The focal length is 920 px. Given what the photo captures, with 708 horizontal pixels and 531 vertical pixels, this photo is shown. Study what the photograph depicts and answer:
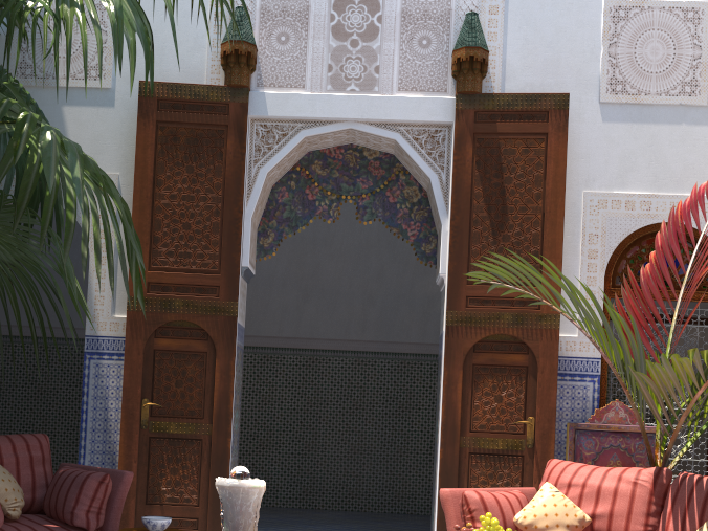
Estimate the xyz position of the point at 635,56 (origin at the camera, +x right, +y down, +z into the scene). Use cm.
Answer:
(146, -107, 506)

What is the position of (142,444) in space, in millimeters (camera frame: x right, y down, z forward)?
(-1092, 920, 4637)

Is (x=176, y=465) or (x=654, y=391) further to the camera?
(x=176, y=465)

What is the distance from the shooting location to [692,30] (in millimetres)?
5077

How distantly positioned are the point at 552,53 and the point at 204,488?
2913 millimetres

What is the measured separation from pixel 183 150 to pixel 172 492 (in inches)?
70.4

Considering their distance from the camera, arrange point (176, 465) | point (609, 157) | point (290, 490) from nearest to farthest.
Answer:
point (176, 465) → point (609, 157) → point (290, 490)

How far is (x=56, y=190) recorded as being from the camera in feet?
13.8

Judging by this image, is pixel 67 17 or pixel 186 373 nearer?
pixel 67 17

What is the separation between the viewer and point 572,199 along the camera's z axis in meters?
4.94

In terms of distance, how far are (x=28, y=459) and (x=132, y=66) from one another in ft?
5.45

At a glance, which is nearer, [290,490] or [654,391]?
[654,391]

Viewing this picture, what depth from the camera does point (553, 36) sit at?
5089 mm

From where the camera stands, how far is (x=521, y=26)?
5.10 metres

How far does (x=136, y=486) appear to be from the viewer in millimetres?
4594

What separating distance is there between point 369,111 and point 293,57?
19.8 inches

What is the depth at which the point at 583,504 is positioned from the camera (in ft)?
11.6

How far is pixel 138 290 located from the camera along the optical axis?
3988mm

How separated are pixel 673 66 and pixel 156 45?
2727mm

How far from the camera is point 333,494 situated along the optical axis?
24.2 feet

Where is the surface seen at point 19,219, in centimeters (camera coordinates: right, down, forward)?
(-157, -21, 433)

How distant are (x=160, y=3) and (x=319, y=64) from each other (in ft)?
3.04

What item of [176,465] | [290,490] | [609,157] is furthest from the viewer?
[290,490]
